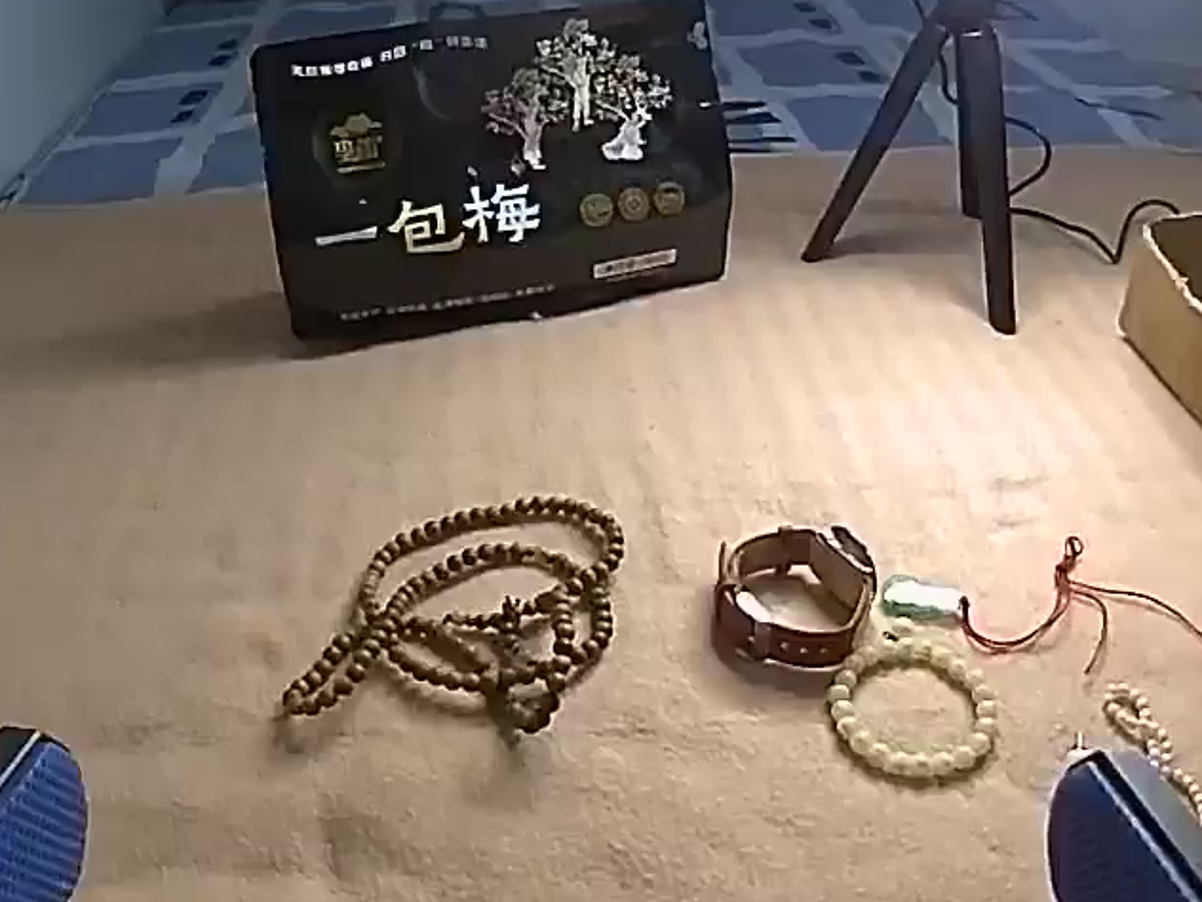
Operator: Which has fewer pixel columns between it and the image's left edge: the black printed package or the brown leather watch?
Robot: the black printed package
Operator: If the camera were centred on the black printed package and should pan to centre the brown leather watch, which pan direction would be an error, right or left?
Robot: left
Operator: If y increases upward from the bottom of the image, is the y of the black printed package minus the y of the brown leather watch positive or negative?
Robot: positive
